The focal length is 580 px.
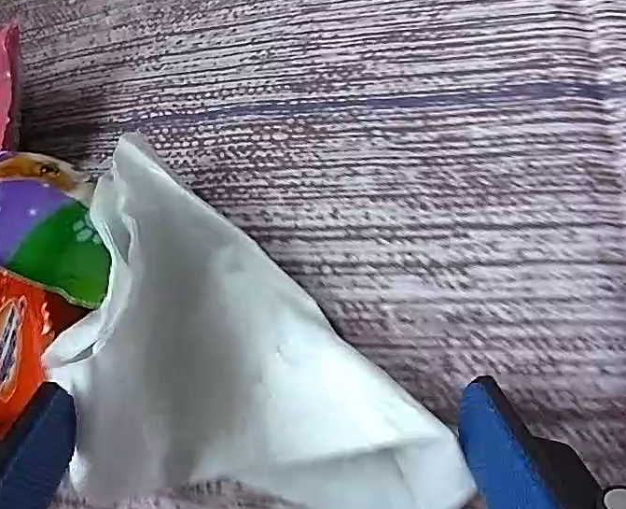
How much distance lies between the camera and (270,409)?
0.14m

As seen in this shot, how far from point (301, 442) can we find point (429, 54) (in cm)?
12.0

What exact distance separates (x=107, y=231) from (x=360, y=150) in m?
0.08

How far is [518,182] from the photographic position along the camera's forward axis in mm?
151

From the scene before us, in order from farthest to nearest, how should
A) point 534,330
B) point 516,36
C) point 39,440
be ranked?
point 516,36 > point 534,330 > point 39,440

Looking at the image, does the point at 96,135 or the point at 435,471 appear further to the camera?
the point at 96,135

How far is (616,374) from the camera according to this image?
0.427 ft

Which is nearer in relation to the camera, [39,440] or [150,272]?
[39,440]

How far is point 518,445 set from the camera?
0.304 ft

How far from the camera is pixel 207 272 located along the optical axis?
14.0cm

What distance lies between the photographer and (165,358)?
0.424 ft

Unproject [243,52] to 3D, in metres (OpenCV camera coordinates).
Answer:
(-0.023, -0.069, 0.187)

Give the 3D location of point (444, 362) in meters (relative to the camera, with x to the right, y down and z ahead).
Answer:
(0.034, 0.028, 0.142)

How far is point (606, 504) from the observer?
0.07 m

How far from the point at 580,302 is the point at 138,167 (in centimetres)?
11.7

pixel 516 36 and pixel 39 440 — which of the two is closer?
pixel 39 440

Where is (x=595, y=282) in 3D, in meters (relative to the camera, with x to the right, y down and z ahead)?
(0.074, 0.008, 0.138)

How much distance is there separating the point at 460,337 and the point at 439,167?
0.157ft

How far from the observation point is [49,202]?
0.14m

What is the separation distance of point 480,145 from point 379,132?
1.19 inches

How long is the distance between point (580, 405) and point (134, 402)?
0.11 m

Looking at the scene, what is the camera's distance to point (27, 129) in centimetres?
20.4

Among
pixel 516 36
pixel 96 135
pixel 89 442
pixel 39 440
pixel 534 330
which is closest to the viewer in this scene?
pixel 39 440
